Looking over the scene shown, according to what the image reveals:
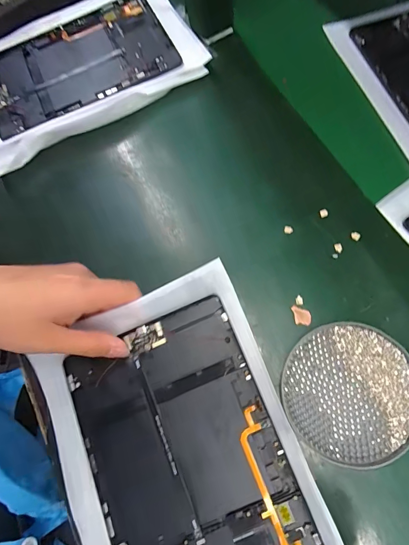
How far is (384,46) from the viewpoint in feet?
1.33

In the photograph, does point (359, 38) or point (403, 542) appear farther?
point (359, 38)

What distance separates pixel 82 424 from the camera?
0.30m

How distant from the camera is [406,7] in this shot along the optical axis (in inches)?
16.66

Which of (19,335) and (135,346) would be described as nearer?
(19,335)

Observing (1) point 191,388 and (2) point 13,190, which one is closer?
(1) point 191,388

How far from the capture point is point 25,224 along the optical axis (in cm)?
42.6

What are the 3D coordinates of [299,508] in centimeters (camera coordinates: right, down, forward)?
(7.5, 18.5, 25.7)

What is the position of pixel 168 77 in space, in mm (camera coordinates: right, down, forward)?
(-42, -232, 416)

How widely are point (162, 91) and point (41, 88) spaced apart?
0.17 m

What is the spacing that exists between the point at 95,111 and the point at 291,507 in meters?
0.45

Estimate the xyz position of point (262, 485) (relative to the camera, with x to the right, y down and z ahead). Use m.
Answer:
(0.047, 0.171, 0.266)

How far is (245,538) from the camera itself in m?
0.26

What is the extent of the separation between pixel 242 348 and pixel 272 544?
15.0cm

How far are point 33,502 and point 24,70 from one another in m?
0.55

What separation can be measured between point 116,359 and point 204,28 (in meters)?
0.44

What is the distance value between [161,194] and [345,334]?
9.59 inches

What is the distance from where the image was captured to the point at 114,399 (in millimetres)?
307

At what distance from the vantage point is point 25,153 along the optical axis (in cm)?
40.7

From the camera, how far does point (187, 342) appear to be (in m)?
0.31

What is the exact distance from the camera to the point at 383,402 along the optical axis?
275mm
